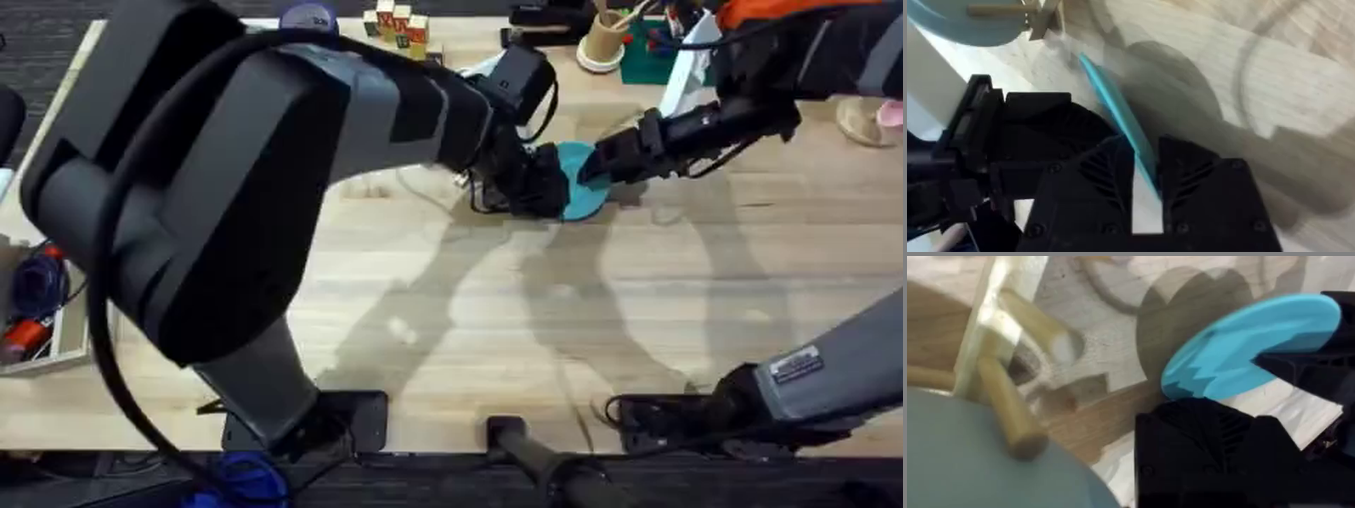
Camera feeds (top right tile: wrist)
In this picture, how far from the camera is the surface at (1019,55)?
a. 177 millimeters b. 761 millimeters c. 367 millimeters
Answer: c
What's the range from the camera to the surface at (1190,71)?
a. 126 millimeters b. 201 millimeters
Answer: b
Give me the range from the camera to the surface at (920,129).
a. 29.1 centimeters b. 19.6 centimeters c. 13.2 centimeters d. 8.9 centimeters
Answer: b
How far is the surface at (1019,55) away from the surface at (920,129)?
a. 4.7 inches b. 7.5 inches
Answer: b
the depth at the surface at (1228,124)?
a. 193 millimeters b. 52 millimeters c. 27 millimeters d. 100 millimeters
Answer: a
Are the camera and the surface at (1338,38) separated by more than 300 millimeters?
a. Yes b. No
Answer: b
